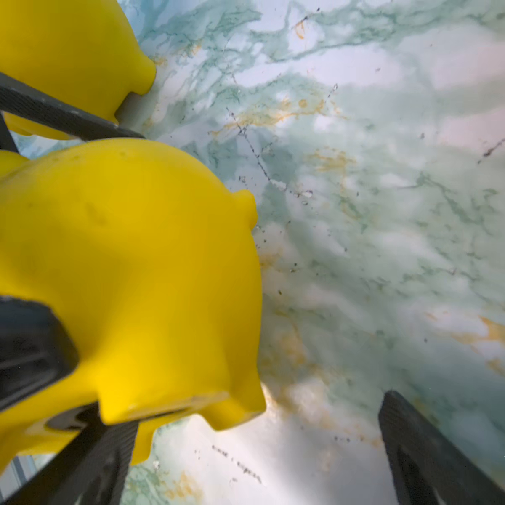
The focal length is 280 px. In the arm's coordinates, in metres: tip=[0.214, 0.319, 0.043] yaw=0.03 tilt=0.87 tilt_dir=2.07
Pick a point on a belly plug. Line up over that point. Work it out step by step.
Belly plug: at (67, 420)
Spot straight below the gripper: (255, 406)
Offset right in the picture ≈ -0.033 m
Offset up in the picture ≈ 0.001 m
Picture right, in the arm's axes = (cos(yaw), sin(yaw)) = (cos(0.03), sin(0.03)) = (1.000, 0.030)
Picture up, in the arm's axes = (-sin(yaw), cos(yaw)) = (-0.030, 1.000)
Move = offset right × picture right + offset up × picture up = -0.033 × (1.000, 0.030) + 0.001 × (-0.030, 1.000) = (-0.033, 0.000) m
Target = tip + move = (0.214, 0.319) + (-0.033, 0.000) = (0.181, 0.319) m
Length of the move = √((-0.033)² + 0.000²) = 0.033 m
Lined up to begin with (within 0.02 m)? 0.033 ≥ 0.02, so no
